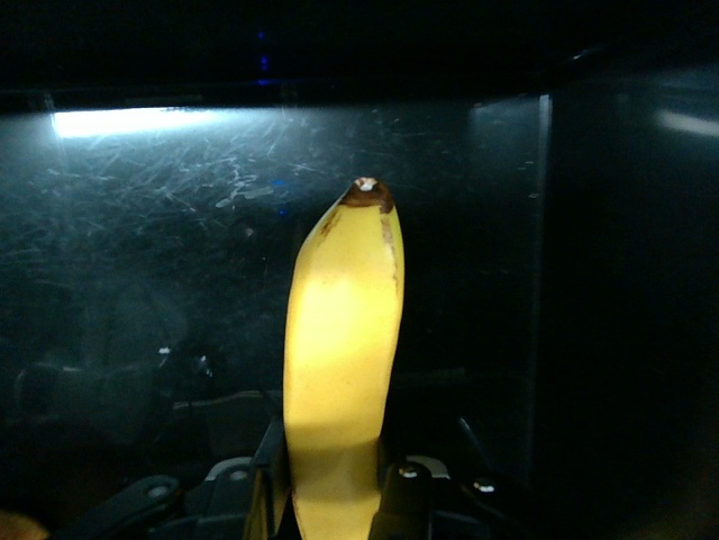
Pixel 521,329 has a depth from the camera of 20 cm.
Seen from the camera, pixel 66,326 lies at a depth of 17 cm.
The depth of pixel 70,462 is 18 cm.
From the lens, pixel 671,24 is about 13 cm away.
Pixel 473,104 sits 17 cm from the camera.
Pixel 182,86 appears at a camera distance of 15 cm.
